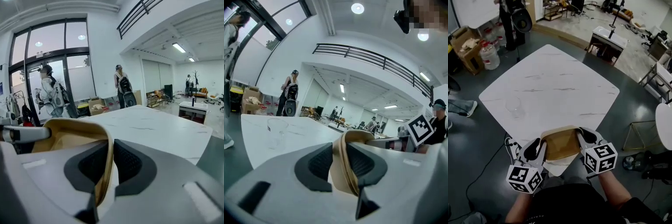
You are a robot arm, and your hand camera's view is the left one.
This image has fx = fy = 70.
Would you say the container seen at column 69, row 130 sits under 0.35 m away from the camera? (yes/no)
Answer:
yes
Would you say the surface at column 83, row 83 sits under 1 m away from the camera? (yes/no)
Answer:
no
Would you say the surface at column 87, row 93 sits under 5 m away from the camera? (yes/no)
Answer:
yes
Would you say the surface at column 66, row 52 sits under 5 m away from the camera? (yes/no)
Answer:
yes
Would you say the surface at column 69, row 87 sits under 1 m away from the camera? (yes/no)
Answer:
no
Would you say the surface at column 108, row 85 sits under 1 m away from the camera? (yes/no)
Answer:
no
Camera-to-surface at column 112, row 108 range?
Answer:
2.35 m
